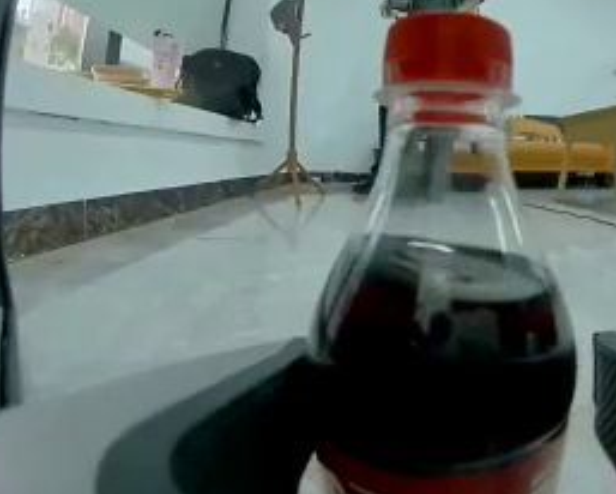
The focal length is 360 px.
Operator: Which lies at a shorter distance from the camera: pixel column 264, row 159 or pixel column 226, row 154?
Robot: Pixel column 226, row 154.
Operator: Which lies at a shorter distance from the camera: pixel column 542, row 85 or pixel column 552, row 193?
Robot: Pixel column 552, row 193.
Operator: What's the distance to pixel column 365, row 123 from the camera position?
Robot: 2.91 metres.
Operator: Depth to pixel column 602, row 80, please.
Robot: 2.34 metres.
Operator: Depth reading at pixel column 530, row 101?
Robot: 2.57 metres.
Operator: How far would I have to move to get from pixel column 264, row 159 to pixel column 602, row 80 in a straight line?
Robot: 3.09 metres.
